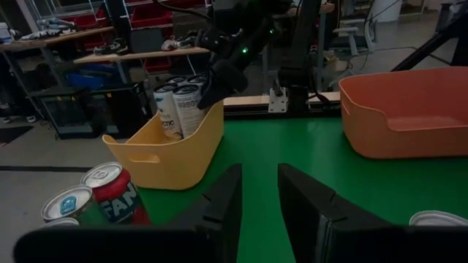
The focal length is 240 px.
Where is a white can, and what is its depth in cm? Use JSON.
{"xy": [163, 91], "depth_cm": 50.4}
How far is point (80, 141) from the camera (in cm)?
256.8
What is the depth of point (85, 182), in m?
0.31
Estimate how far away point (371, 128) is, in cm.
43.0
